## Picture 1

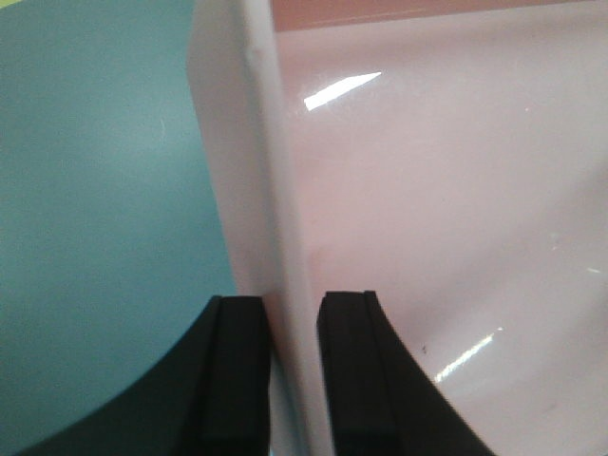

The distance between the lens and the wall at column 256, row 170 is 0.11 m.
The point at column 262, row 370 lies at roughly 0.09 m from the camera.
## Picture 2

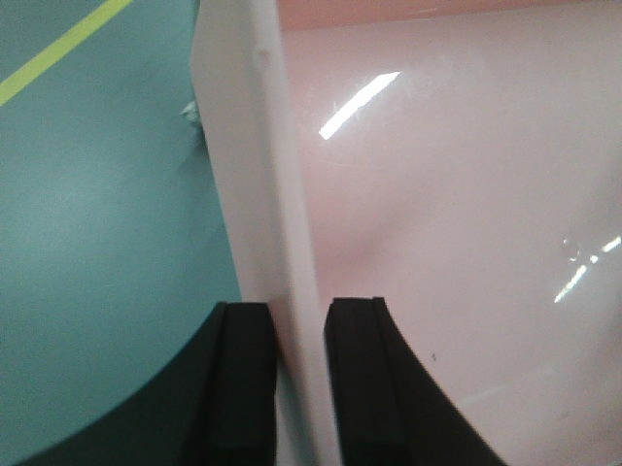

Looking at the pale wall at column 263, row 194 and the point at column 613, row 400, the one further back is the point at column 613, row 400.
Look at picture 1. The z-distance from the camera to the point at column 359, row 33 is 0.18 m.
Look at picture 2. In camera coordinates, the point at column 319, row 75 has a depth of 0.20 m.
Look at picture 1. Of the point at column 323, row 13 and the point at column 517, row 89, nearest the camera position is the point at column 323, row 13.
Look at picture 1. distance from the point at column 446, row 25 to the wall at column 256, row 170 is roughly 0.14 m
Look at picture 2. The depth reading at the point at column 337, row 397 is 0.08 m.
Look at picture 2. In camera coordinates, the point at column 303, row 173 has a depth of 0.21 m.
